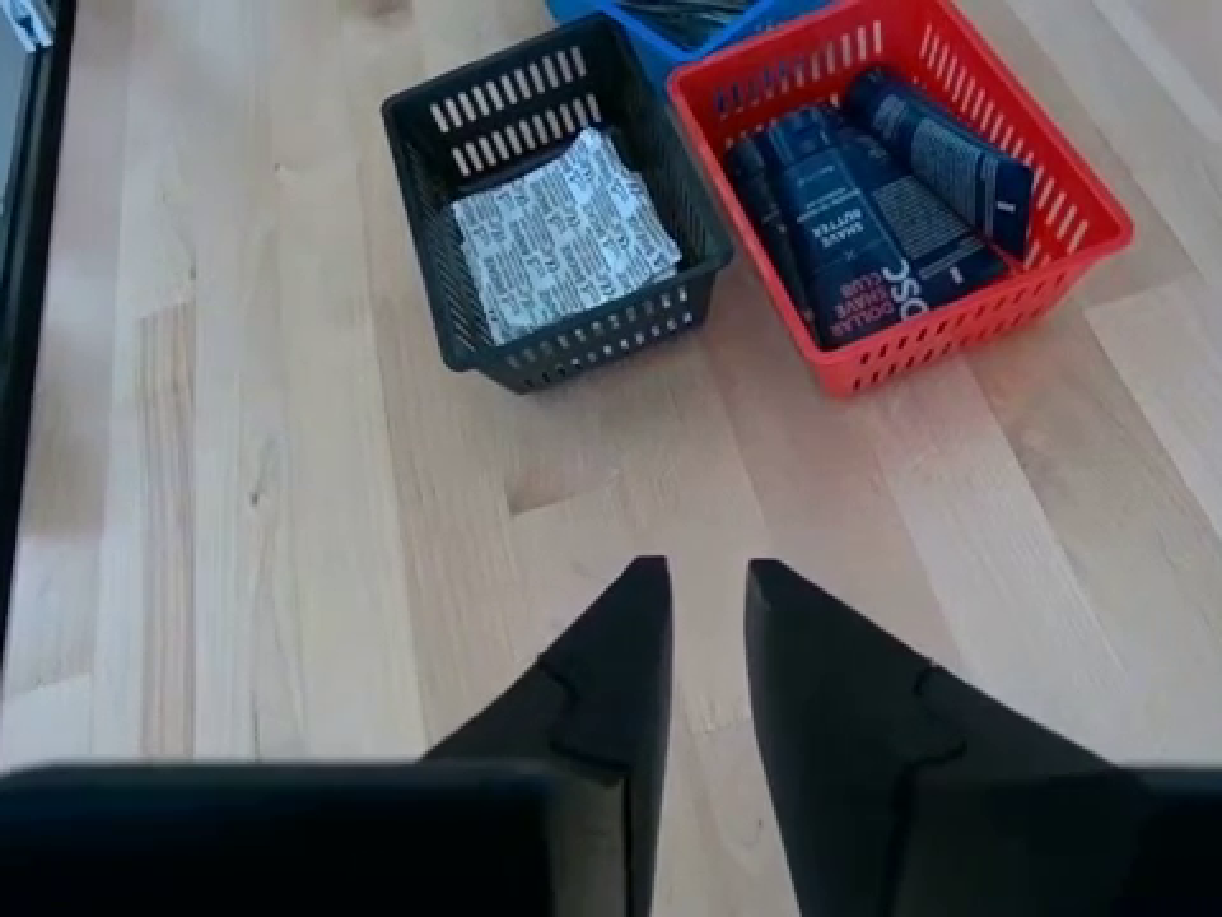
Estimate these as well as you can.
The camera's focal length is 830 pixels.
The breadth of the black basket at 479,126 is about 11.3cm.
The direct distance between the red basket at 790,67 and the blue basket at 660,54 works out to 5.4cm.
Measured from the camera, the red basket at 790,67 is 34.1cm away.
The black basket at 479,126 sits 38.3cm from the camera.
